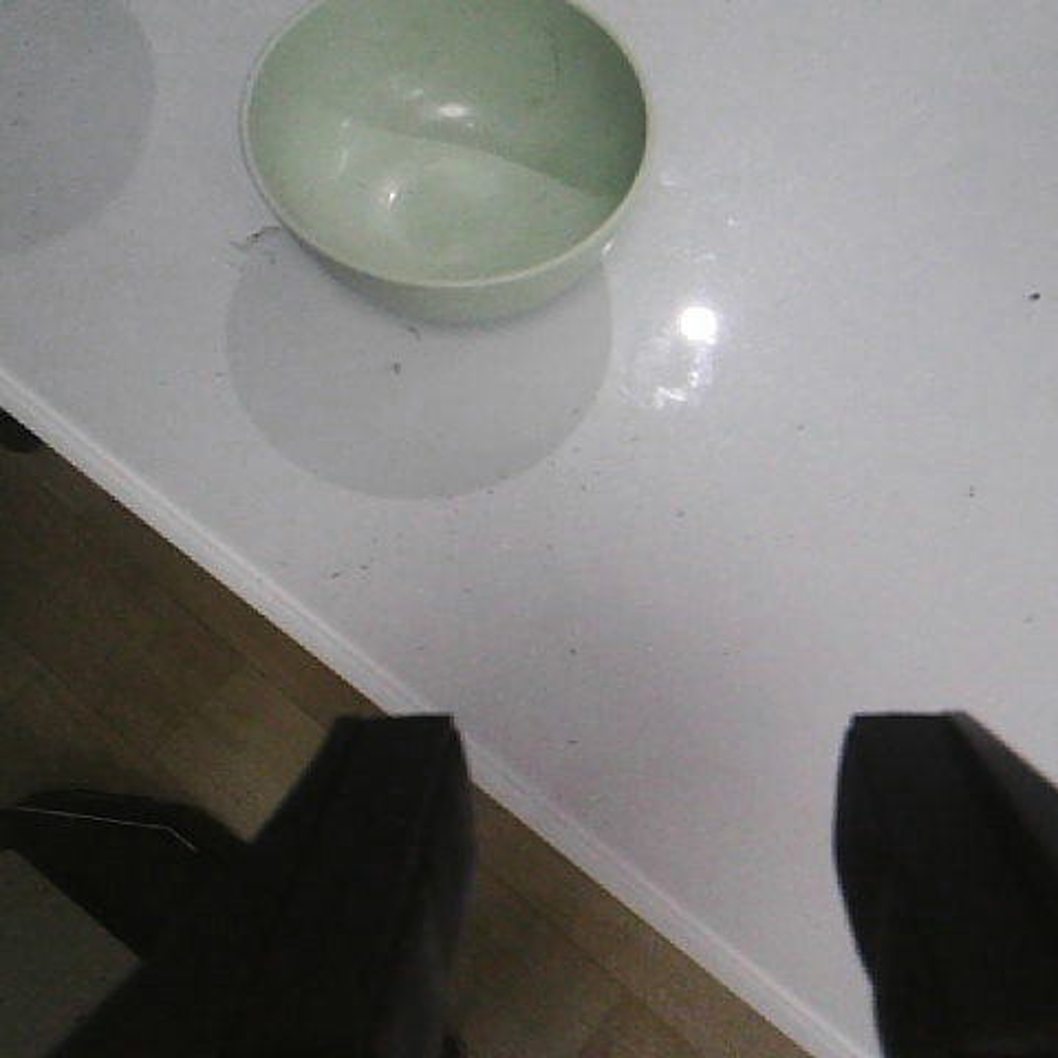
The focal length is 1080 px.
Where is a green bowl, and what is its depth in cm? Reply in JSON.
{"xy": [446, 144], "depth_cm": 42.4}
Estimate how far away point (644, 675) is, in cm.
35.1
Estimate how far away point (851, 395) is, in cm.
39.8
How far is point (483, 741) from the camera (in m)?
0.339
